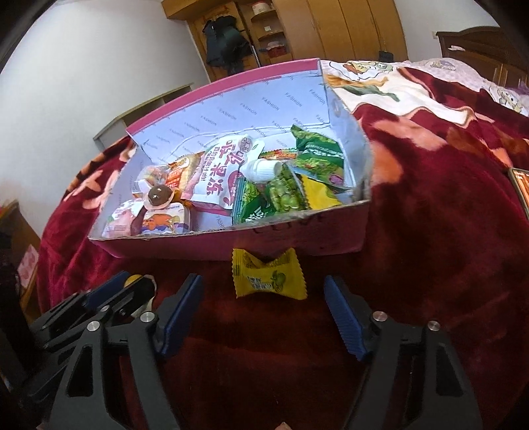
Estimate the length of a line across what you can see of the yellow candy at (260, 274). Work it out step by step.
Physical size ≈ 4.5 cm
Edges: (232, 274), (303, 274)
Apparent size = 303 − 232 = 71 px
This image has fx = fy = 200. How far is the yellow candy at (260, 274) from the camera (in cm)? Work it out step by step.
Depth = focal length × physical size / apparent size = 200 × 4.5 / 71 = 12.7 cm
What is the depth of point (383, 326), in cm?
6.3
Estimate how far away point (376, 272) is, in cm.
11.0
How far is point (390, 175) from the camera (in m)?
0.14
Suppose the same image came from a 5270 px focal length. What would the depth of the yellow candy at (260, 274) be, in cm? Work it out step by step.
Depth = focal length × physical size / apparent size = 5270 × 4.5 / 71 = 334.0 cm
